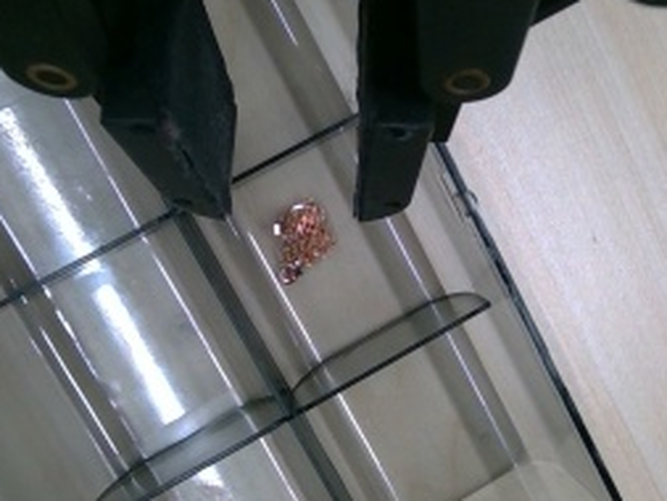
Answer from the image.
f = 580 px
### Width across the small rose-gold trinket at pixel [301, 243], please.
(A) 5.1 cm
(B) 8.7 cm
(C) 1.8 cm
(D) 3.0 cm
(C) 1.8 cm

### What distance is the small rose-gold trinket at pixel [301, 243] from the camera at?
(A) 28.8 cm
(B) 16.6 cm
(B) 16.6 cm

